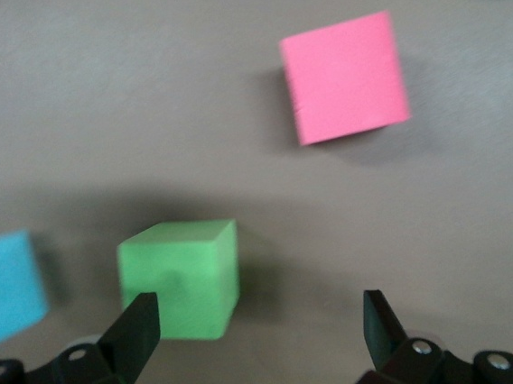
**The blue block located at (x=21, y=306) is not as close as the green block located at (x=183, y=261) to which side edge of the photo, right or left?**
right

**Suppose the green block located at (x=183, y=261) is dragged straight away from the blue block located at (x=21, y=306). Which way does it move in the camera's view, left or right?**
right

